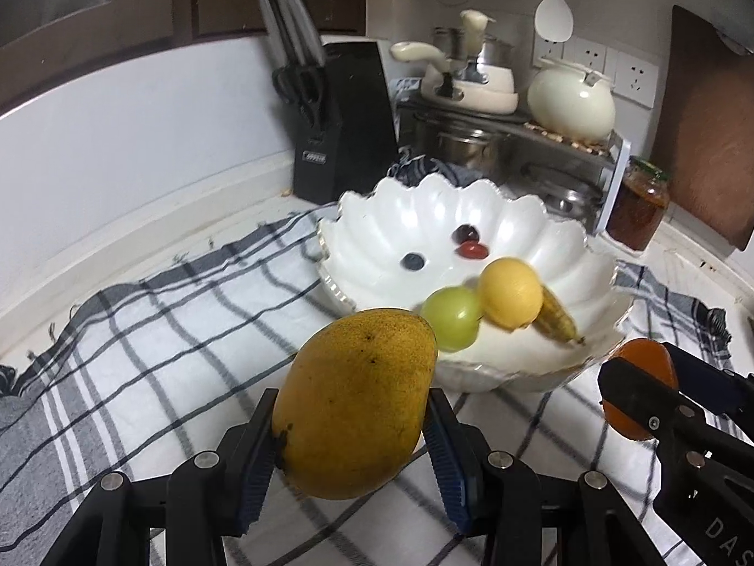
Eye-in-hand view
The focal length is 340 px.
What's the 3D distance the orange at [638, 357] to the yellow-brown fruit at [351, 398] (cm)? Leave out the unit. 11.9
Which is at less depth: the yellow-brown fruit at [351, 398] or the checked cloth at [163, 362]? yellow-brown fruit
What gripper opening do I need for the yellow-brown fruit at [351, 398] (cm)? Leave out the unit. 4.4
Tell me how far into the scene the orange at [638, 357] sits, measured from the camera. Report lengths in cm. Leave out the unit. 10.2
